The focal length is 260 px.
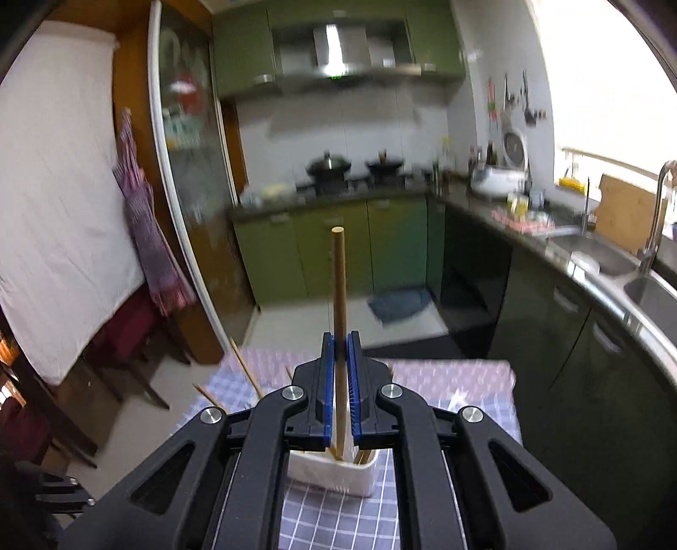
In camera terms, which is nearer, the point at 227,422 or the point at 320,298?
the point at 227,422

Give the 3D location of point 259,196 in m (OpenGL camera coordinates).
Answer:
(-0.550, 0.586, -1.739)

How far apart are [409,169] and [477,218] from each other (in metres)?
1.197

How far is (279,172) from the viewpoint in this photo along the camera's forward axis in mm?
1950

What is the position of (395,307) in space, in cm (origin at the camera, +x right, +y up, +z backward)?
(41.7, -20.2, -180.5)

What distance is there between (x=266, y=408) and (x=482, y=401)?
43.2 centimetres

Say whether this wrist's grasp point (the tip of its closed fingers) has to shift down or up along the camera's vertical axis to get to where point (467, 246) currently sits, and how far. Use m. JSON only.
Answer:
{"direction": "up", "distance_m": 0.197}

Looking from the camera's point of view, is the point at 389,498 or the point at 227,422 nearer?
the point at 227,422

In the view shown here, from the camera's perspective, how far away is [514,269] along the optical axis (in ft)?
2.581

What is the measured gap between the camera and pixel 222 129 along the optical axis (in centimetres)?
147.4

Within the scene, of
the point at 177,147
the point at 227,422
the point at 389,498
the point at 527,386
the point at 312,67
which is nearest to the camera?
the point at 227,422

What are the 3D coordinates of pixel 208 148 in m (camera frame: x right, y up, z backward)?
(-0.787, 0.808, -1.323)

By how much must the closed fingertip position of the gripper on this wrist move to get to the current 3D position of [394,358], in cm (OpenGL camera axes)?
(33.4, -41.7, -128.9)

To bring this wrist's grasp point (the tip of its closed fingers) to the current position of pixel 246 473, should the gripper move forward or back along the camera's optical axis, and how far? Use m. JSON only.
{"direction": "back", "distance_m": 0.080}

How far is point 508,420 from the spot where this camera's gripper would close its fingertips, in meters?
0.390

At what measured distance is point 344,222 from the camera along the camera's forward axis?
1.629 m

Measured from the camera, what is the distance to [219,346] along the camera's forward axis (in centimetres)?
139.2

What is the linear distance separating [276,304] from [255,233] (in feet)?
1.922

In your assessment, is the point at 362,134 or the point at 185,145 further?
the point at 362,134

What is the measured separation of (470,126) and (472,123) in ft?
0.122

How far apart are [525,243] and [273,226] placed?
1400mm

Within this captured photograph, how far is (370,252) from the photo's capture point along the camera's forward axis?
174.2 cm

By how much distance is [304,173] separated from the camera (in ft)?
6.455

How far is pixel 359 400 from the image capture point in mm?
81

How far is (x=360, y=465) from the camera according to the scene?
18.3 cm

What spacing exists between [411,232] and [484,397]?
143.1cm

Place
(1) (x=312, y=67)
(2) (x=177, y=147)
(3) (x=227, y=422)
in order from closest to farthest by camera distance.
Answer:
(3) (x=227, y=422) < (2) (x=177, y=147) < (1) (x=312, y=67)
